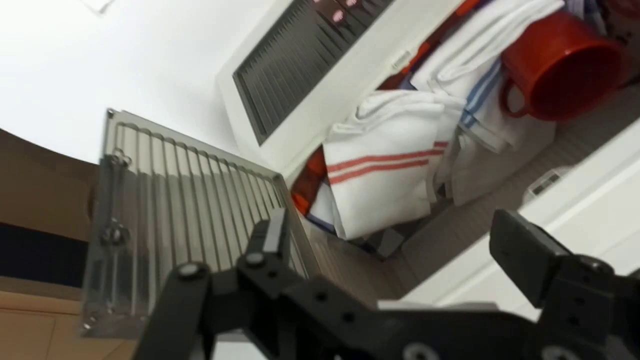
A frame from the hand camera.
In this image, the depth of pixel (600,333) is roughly 0.08 meters.
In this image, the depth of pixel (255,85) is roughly 0.54 meters.
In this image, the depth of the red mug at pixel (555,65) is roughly 0.38 meters.
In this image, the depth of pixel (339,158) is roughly 0.43 meters.
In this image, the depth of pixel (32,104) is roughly 0.60 meters.
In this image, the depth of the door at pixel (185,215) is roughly 0.29 meters.
